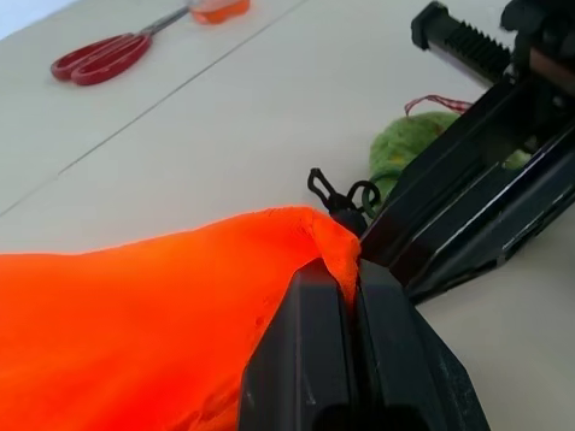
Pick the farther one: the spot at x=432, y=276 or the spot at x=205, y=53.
the spot at x=205, y=53
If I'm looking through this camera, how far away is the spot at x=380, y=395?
about 0.059 m
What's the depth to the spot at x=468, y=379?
about 0.064 m
